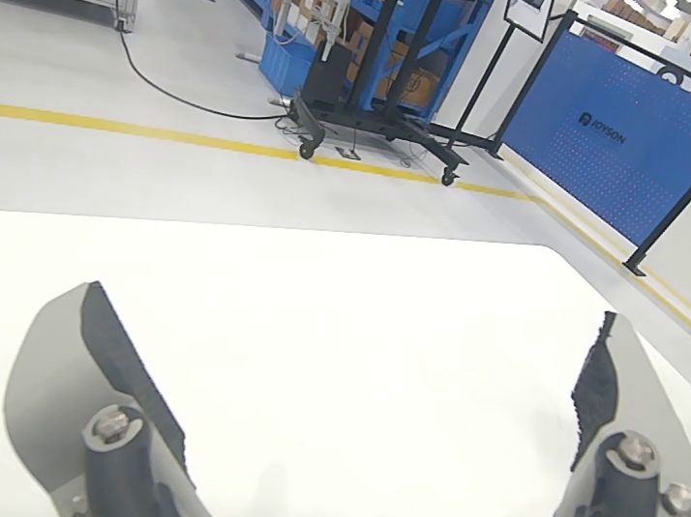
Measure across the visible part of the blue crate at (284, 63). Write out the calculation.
Physical size: about 34.0 cm
Edge pixels: (279, 92), (292, 39)
Apparent size = sqrt((292 - 279)^2 + (92 - 39)^2) = 55 px
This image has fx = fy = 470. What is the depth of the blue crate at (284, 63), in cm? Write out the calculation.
Depth = focal length * physical size / apparent size = 470 * 34.0 / 55 = 290.5 cm
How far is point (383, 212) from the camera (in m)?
2.17
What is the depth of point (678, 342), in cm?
252.6
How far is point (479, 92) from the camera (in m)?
3.37
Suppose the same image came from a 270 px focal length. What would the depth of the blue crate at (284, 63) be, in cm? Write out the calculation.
Depth = focal length * physical size / apparent size = 270 * 34.0 / 55 = 166.9 cm
